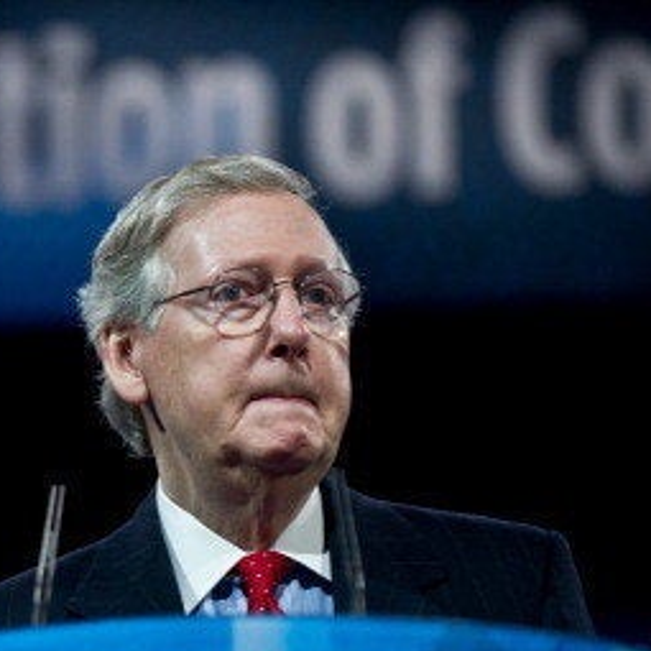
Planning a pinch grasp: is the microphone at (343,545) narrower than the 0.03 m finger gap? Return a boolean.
true
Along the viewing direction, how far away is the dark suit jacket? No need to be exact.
roughly 2.1 m
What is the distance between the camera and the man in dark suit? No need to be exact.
roughly 2.0 m
